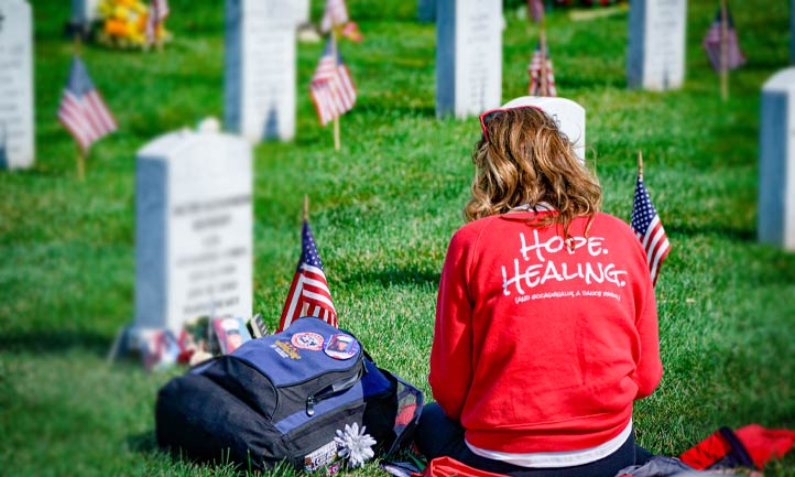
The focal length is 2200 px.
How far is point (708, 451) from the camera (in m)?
8.148
